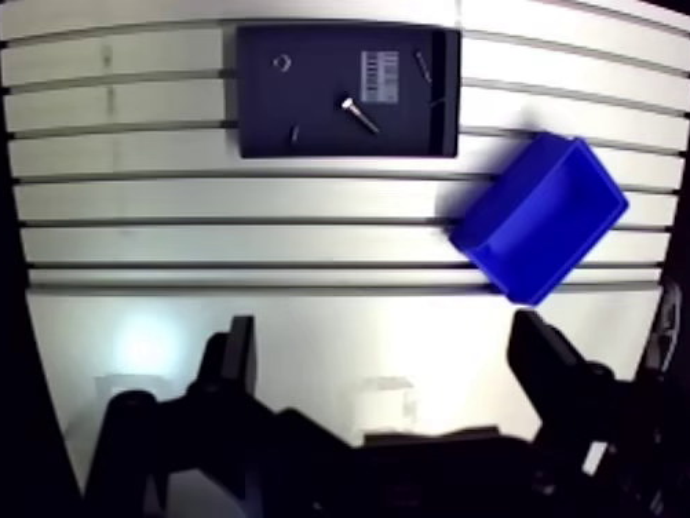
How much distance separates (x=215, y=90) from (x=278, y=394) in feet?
1.170

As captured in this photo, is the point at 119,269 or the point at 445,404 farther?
the point at 445,404

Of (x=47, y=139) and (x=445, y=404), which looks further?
(x=445, y=404)

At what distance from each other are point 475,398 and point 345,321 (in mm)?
209

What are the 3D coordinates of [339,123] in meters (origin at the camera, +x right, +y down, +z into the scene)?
(-0.004, -0.131, 0.500)

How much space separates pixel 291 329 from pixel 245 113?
0.781ft

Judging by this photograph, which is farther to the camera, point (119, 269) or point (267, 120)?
point (119, 269)

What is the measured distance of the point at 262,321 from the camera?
22.28 inches

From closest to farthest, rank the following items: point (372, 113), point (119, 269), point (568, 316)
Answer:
point (372, 113)
point (119, 269)
point (568, 316)

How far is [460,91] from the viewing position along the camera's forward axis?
508 millimetres

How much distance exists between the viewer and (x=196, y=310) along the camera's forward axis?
1.809ft

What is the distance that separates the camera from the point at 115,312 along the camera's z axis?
1.779 ft

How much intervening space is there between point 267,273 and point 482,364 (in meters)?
0.283

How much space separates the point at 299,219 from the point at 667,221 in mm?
471

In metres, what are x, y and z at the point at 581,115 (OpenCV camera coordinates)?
(0.266, -0.158, 0.531)

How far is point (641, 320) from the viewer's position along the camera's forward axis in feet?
2.081

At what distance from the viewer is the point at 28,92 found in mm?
453

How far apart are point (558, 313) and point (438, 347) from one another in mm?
165

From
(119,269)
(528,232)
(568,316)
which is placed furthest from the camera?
(568,316)

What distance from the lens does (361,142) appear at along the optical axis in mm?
509

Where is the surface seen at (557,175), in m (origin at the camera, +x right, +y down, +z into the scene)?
(0.238, -0.092, 0.552)

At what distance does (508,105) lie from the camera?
51.9 cm

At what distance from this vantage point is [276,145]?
1.641ft
